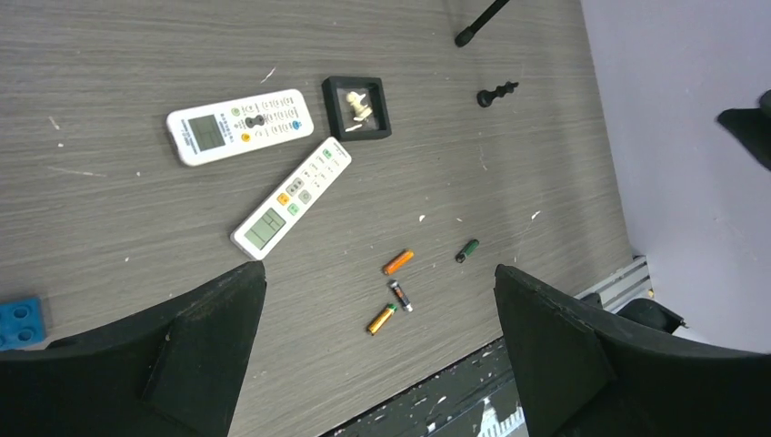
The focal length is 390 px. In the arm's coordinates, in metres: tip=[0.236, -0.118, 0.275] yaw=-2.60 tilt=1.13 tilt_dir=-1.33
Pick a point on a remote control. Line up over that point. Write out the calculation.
Remote control: at (217, 131)
Going straight down, the gripper lands at: (229, 278)
Gap right in the image ≈ -0.025 m
Gap up in the image ≈ 0.131 m
Image right, in the arm's axes = (cos(yaw), sin(yaw)) = (cos(-2.60), sin(-2.60)) = (-0.857, -0.516)
Image up, in the arm's axes = (-sin(yaw), cos(yaw)) = (0.516, -0.857)
Move = gap right * image right + gap up * image up = -0.025 * (-0.857, -0.516) + 0.131 * (0.516, -0.857) = (0.089, -0.099) m
New position = tip + move = (0.236, -0.118) + (0.089, -0.099) = (0.325, -0.217) m
Distance to move = sqrt(0.089^2 + (-0.099)^2) = 0.133 m
Lined up already (within 0.02 m)? 0.133 >= 0.02, so no
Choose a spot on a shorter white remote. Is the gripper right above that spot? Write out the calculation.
Shorter white remote: at (271, 220)
Going straight down, the gripper lands at: (229, 278)
Gap right in the image ≈ 0.029 m
Gap up in the image ≈ 0.055 m
Image right, in the arm's axes = (cos(yaw), sin(yaw)) = (cos(-2.60), sin(-2.60)) = (-0.857, -0.516)
Image up, in the arm's axes = (-sin(yaw), cos(yaw)) = (0.516, -0.857)
Move = gap right * image right + gap up * image up = 0.029 * (-0.857, -0.516) + 0.055 * (0.516, -0.857) = (0.004, -0.062) m
New position = tip + move = (0.236, -0.118) + (0.004, -0.062) = (0.240, -0.180) m
Distance to move = sqrt(0.004^2 + (-0.062)^2) = 0.062 m
Lined up (within 0.02 m)? 0.062 >= 0.02, so no
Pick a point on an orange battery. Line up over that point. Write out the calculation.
Orange battery: at (408, 254)
Going straight down, the gripper lands at: (229, 278)
Gap right in the image ≈ 0.200 m
Gap up in the image ≈ 0.032 m
Image right, in the arm's axes = (cos(yaw), sin(yaw)) = (cos(-2.60), sin(-2.60)) = (-0.857, -0.516)
Image up, in the arm's axes = (-sin(yaw), cos(yaw)) = (0.516, -0.857)
Move = gap right * image right + gap up * image up = 0.200 * (-0.857, -0.516) + 0.032 * (0.516, -0.857) = (-0.155, -0.131) m
New position = tip + move = (0.236, -0.118) + (-0.155, -0.131) = (0.081, -0.249) m
Distance to move = sqrt((-0.155)^2 + (-0.131)^2) = 0.203 m
Lined up already (within 0.02 m)? 0.203 >= 0.02, so no
